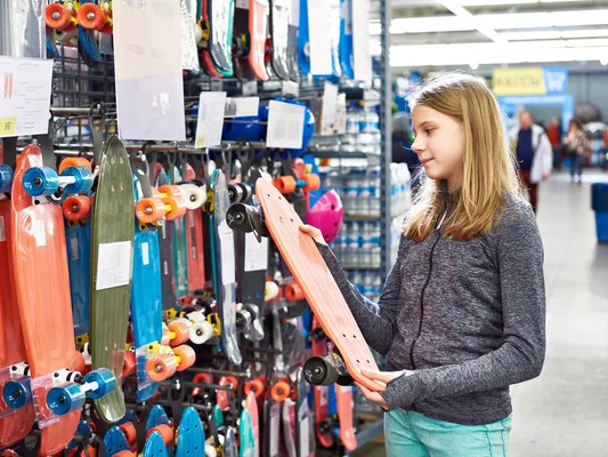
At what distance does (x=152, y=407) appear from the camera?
2.61 m

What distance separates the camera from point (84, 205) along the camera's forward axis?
2.14 meters

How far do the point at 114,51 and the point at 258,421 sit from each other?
159 centimetres

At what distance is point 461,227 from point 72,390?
0.94 meters

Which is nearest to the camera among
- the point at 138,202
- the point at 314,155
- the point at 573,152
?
the point at 138,202

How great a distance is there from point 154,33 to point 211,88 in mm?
1169

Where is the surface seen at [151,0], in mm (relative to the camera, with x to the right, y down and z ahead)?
(-397, -590, 2265)

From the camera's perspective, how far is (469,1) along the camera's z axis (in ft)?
50.1

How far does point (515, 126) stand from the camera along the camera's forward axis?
65.6ft

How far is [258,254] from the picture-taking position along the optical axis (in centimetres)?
293

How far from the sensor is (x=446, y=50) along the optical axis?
895 inches

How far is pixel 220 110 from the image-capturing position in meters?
2.65

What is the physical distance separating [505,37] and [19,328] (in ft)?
64.0

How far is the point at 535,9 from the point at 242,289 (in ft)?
48.8

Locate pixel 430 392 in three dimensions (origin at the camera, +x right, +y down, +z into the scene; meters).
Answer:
(0.26, 0.34, 1.83)

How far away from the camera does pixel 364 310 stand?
6.91ft

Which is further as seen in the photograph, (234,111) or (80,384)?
(234,111)

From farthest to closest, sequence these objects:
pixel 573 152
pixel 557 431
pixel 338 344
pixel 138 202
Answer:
pixel 573 152 > pixel 557 431 > pixel 138 202 > pixel 338 344

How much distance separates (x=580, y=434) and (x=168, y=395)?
273 centimetres

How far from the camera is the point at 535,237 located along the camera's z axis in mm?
1851

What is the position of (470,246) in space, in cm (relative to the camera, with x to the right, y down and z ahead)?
(36, 4, 191)

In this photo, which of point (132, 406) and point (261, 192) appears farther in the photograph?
point (132, 406)

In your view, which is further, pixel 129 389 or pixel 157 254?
pixel 129 389
